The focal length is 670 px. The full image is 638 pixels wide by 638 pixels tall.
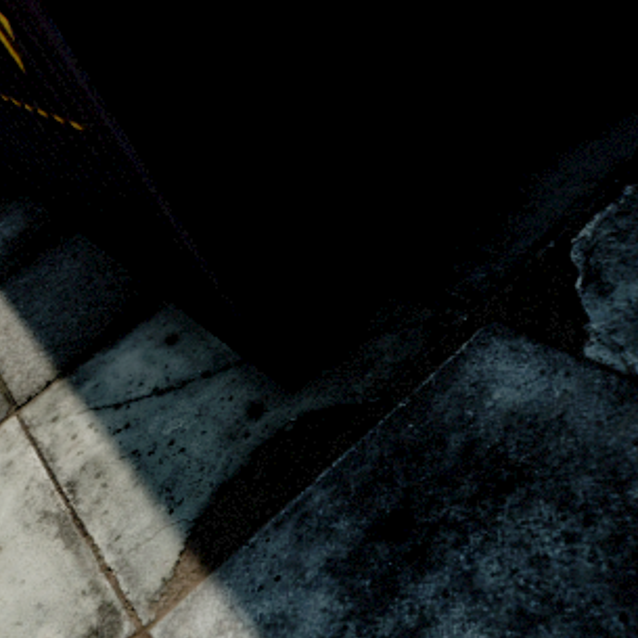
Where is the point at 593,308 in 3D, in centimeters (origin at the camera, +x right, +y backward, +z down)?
(114, -286, -2)

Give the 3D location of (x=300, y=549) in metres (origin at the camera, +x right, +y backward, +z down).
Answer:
(-0.07, -2.52, 0.91)

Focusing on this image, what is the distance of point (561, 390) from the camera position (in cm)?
261

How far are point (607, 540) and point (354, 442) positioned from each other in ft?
3.55

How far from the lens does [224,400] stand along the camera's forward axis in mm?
3376

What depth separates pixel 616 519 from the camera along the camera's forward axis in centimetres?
213

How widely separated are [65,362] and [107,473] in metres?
1.24

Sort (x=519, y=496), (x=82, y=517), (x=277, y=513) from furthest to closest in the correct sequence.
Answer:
(x=82, y=517) → (x=277, y=513) → (x=519, y=496)

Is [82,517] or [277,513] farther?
[82,517]

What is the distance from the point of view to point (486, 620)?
2034mm

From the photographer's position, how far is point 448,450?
2.60 meters

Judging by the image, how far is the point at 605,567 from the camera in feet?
6.63

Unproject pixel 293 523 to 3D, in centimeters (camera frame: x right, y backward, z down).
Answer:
(-10, -262, 84)

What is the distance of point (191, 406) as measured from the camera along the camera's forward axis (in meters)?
3.45

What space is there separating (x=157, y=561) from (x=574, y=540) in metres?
1.69

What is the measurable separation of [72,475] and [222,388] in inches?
36.6

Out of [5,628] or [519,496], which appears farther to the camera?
[5,628]

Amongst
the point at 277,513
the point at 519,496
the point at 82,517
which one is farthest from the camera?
the point at 82,517

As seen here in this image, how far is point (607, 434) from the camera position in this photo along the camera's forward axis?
7.82 feet

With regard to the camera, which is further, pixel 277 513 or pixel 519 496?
pixel 277 513

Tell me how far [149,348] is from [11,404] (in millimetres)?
1033

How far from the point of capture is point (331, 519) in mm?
2564

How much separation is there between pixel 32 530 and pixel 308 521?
5.13 ft
